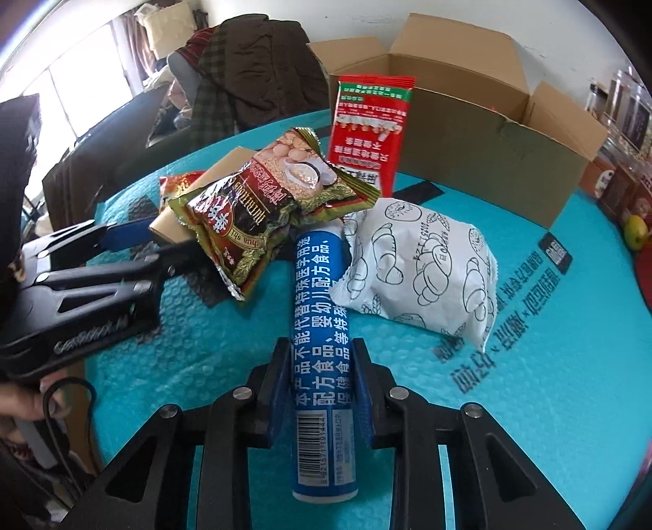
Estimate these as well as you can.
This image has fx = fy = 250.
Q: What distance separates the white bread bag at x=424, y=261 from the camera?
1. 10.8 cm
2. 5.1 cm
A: 1. 10.8 cm
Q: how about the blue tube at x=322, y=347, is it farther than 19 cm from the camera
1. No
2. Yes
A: 1. No
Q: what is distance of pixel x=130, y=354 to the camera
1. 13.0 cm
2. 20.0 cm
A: 1. 13.0 cm
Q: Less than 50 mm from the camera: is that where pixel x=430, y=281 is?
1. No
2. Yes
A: 1. No
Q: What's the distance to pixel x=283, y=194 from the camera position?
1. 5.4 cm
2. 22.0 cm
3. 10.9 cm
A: 3. 10.9 cm
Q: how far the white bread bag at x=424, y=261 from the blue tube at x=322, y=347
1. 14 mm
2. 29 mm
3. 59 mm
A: 3. 59 mm
